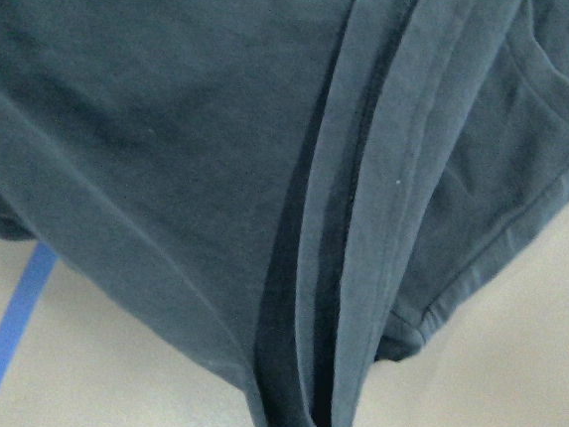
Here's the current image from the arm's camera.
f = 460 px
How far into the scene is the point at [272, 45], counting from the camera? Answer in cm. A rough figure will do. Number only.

19

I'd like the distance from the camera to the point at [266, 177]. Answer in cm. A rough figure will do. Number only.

18

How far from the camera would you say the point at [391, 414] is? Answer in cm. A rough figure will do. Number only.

22

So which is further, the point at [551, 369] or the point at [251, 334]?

point at [551, 369]

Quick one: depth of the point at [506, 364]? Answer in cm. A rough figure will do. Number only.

23

